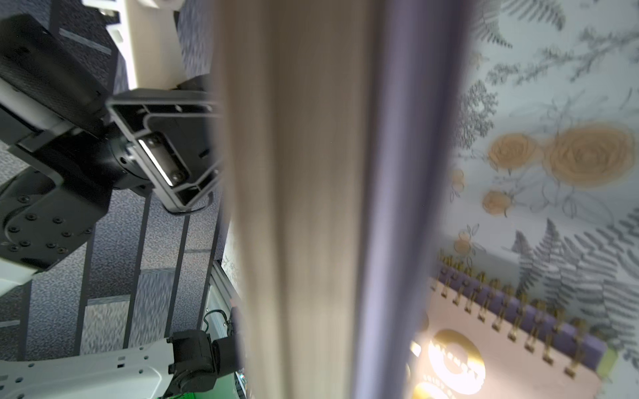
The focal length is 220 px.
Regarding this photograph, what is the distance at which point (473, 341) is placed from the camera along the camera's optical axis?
0.110m

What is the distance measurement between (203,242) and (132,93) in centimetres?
52.7

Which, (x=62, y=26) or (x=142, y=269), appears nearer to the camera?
(x=62, y=26)

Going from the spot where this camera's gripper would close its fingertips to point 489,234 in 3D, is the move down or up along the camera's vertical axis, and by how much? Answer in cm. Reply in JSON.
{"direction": "up", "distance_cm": 3.6}

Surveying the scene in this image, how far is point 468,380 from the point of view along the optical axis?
0.366ft

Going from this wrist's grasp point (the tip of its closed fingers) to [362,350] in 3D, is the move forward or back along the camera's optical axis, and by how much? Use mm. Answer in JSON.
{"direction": "back", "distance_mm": 17}

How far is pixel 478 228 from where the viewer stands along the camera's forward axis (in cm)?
10.9

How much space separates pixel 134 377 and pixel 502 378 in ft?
1.194

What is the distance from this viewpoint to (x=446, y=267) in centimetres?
11.9

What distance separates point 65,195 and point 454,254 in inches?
9.03

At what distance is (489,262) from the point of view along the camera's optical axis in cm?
10.5

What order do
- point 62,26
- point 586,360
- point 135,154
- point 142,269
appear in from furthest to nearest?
point 142,269 → point 62,26 → point 135,154 → point 586,360

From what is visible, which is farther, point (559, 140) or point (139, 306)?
point (139, 306)

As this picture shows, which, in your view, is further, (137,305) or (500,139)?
(137,305)

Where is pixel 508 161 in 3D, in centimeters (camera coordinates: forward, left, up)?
(10.0, -8.3, 1.7)

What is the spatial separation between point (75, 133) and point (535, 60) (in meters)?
0.254

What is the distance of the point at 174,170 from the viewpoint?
13.7cm

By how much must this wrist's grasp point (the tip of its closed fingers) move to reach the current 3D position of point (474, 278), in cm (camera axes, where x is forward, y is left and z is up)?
(1.5, -7.4, 1.5)

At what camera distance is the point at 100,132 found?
14.8 centimetres

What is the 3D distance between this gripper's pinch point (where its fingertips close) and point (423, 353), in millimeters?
73

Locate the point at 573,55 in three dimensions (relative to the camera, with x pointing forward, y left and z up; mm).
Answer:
(86, -96, 52)

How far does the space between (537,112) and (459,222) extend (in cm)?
5.3

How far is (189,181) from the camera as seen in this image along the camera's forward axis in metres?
0.140

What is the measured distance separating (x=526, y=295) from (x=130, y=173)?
0.751 ft

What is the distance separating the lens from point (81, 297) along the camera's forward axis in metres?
0.519

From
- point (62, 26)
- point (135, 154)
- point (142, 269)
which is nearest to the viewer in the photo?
point (135, 154)

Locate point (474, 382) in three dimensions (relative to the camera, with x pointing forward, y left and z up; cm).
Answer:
(11.0, -7.5, -8.3)
